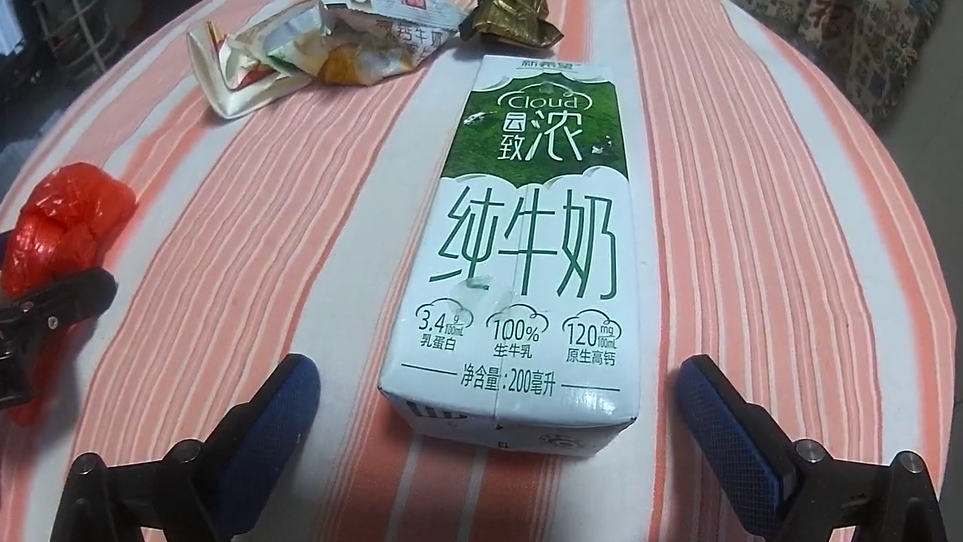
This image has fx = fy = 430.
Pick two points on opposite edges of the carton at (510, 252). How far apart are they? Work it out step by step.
True span ≈ 4.7 cm
Edge pixels: (420, 244), (635, 265)
Span in pixels = √((635 − 420)² + (265 − 244)²) = 216 px
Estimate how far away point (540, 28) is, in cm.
20.8
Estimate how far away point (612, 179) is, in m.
0.101
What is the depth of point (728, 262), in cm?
12.9
